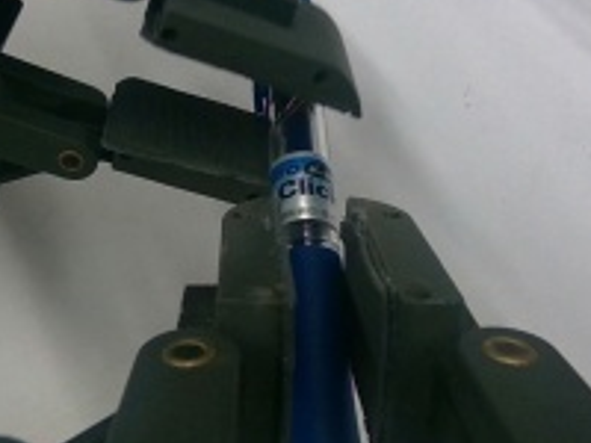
Operator: For this image, determine the depth of the spot at column 1, row 311.
(A) 8.8 cm (B) 17.3 cm (C) 4.4 cm (D) 2.2 cm
Robot: B
Operator: What's the distance from my viewpoint to the spot at column 497, row 10?
(A) 33.1 cm (B) 20.1 cm
Robot: B
Operator: From the camera's point of view, which is nearer: the spot at column 500, row 240 or the spot at column 429, row 63?
(A) the spot at column 500, row 240 (B) the spot at column 429, row 63
Robot: A
Operator: Distance, the spot at column 429, row 63 to the spot at column 438, row 184?
(A) 4.2 cm (B) 2.2 cm
Robot: A
Operator: What is the distance between the spot at column 1, row 311 and the spot at column 255, row 10, measured point to point?
(A) 11.5 cm (B) 5.4 cm
Robot: A
Operator: How far into the scene is the spot at column 255, row 10, counting from the camera?
(A) 4.4 cm (B) 2.7 cm (C) 11.2 cm (D) 7.0 cm
Robot: C
Operator: What depth does the camera see the spot at column 1, row 302 at?
(A) 17.5 cm (B) 8.9 cm
Robot: A
Operator: Now find how far the spot at column 497, row 10 is from the spot at column 1, row 302.
(A) 17.1 cm (B) 31.7 cm (C) 9.2 cm
Robot: A
